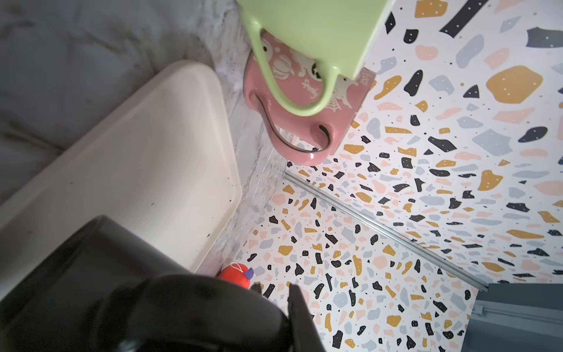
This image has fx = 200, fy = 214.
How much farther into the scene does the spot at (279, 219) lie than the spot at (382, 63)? 489 mm
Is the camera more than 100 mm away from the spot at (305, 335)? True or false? false
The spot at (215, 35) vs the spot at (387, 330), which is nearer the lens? the spot at (215, 35)
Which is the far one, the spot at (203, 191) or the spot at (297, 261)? the spot at (297, 261)
